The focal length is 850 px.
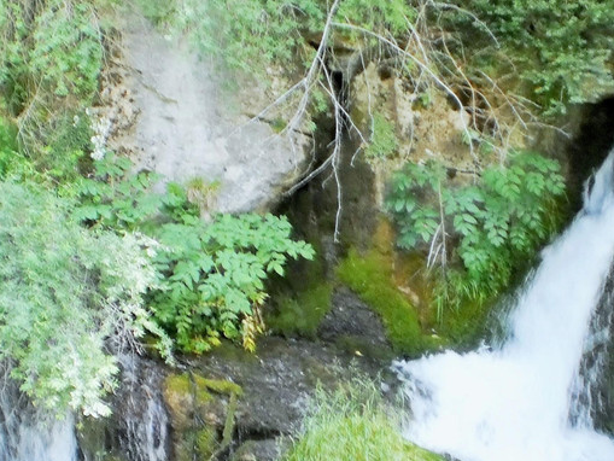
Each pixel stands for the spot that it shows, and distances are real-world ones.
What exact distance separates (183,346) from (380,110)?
232cm

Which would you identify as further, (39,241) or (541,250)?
(541,250)

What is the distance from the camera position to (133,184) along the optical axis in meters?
5.95

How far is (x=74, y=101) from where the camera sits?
600 cm

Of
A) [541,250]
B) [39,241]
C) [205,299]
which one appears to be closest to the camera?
[39,241]

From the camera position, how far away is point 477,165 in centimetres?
646

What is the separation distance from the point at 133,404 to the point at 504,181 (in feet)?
9.90

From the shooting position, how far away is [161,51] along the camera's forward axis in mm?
6282

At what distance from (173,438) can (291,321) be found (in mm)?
1449

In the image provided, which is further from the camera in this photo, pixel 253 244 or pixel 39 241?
pixel 253 244

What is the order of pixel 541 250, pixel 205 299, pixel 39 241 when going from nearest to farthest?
pixel 39 241, pixel 205 299, pixel 541 250

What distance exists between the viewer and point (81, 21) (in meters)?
5.78

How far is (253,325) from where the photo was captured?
618 cm

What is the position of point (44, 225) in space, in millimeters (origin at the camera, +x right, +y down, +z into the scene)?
(-1530, -31, 4863)

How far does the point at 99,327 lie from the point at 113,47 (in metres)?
2.27

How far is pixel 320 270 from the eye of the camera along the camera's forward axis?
21.9ft

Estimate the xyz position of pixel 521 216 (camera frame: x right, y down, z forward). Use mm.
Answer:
(1561, -101, 6340)

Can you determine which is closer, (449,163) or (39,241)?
(39,241)

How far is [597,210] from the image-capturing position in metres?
6.94

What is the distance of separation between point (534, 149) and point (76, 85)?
345cm

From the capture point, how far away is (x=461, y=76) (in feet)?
20.2

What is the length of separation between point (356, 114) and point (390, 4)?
0.99 metres

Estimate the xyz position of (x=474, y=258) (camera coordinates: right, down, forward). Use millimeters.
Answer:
(1219, 208, 6328)
